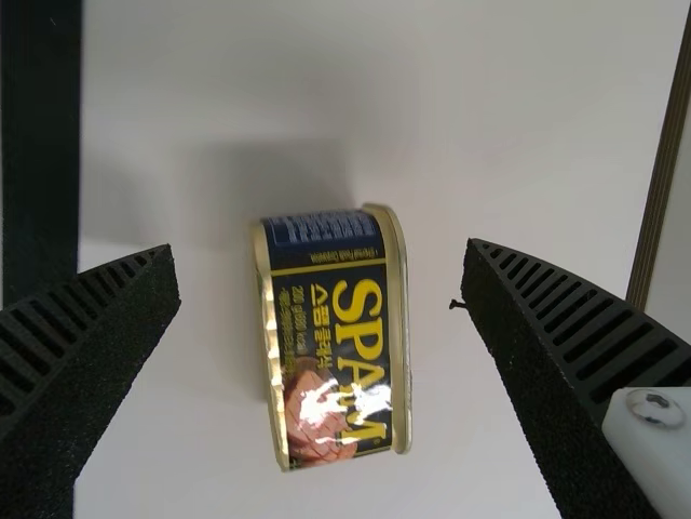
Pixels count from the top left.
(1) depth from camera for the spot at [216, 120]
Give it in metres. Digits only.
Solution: 0.168
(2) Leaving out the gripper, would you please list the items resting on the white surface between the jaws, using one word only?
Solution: Can
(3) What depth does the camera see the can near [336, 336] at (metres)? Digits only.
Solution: 0.131
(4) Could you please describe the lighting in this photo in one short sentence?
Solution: The light is soft and somewhat uneven, with a bright glare on the shiny packaging.
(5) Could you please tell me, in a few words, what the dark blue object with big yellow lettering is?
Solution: A can of SPAM
